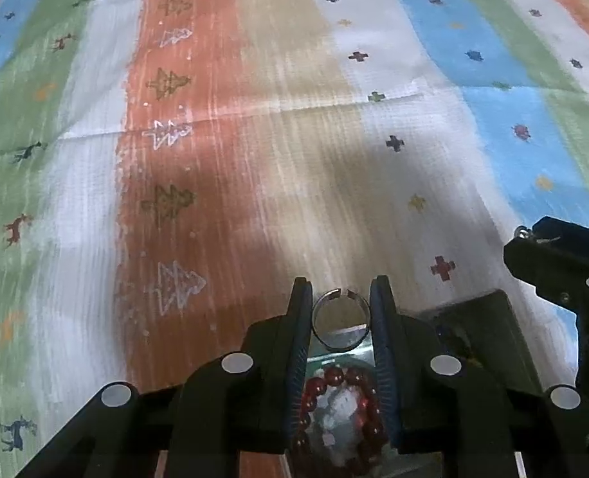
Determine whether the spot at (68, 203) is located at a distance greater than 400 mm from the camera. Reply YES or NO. NO.
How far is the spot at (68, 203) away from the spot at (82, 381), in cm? Looks like 13.8 cm.
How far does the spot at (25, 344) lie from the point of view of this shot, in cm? The depth is 23.1 cm.
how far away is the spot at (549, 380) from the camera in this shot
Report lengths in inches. Maybe 9.1 in.
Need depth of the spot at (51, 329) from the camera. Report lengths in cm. Approximately 23.7 cm.
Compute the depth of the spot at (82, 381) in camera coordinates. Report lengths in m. Looks like 0.224 m.
